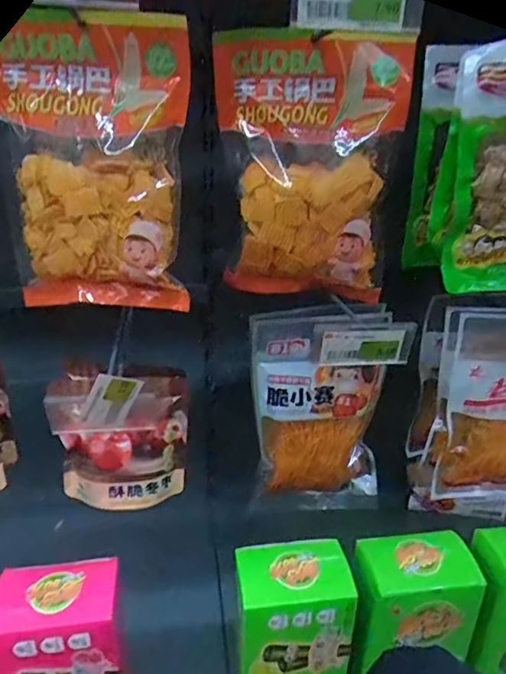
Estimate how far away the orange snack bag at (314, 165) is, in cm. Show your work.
Edges: (309, 28), (309, 290)
Real size ≈ 26.6 cm
Apparent size = 290 − 28 = 262 px
Focal length ≈ 520 px
Depth = focal length × real size / apparent size = 520 × 26.6 / 262 = 52.8 cm
